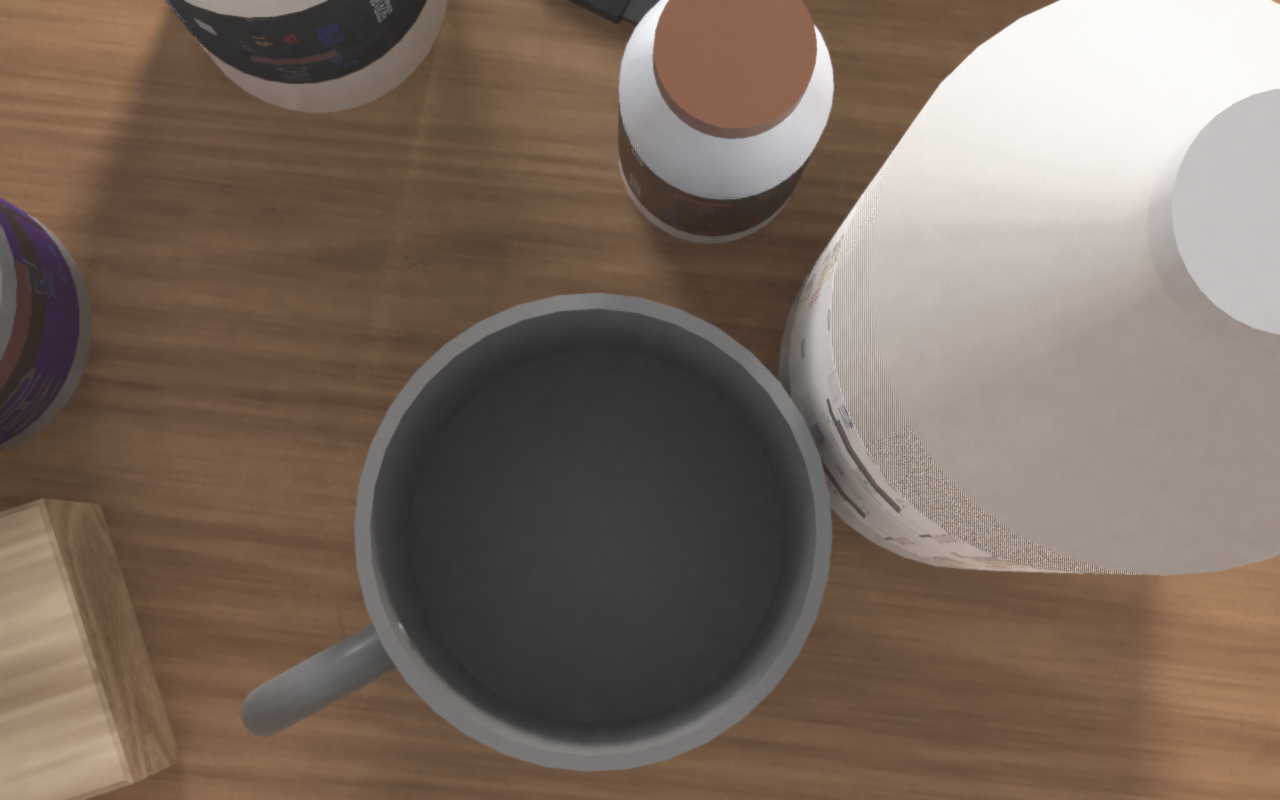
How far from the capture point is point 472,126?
25.68 inches

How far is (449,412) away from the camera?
0.627m

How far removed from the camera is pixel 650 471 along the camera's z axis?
64.4 centimetres

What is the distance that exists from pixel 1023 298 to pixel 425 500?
279 millimetres

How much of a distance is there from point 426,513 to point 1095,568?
24.5 cm

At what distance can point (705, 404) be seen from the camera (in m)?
0.645

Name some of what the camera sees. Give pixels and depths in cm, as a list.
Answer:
- mug (581,538): 64.3 cm

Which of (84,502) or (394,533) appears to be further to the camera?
(84,502)

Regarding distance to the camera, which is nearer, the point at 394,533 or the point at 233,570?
the point at 394,533

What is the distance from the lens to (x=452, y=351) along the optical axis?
539mm

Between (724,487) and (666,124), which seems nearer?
(666,124)

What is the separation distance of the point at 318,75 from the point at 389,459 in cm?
9.8

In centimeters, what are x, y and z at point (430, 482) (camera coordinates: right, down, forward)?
(-4.8, 1.9, 64.4)

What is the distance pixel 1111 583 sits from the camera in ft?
2.125

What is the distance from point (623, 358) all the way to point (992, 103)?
0.249 m

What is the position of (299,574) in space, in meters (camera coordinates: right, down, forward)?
(-0.078, 0.040, 0.646)

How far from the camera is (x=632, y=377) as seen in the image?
0.645m

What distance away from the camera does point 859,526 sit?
2.060ft
